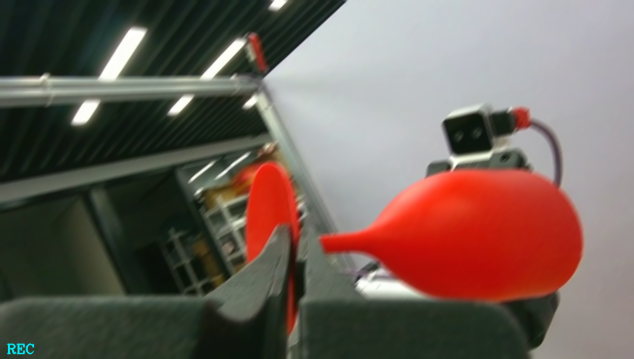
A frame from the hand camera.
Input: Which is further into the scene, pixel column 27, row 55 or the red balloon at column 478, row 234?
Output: pixel column 27, row 55
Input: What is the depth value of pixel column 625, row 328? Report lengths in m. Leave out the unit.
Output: 0.64
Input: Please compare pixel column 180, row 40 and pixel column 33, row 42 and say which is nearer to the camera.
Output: pixel column 33, row 42
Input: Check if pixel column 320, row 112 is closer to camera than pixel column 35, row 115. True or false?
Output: True
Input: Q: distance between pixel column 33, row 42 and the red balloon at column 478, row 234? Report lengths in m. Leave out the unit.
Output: 2.67
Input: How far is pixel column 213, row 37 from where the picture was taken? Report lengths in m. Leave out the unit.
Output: 2.84
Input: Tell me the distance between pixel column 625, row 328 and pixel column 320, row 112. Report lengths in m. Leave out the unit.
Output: 0.72
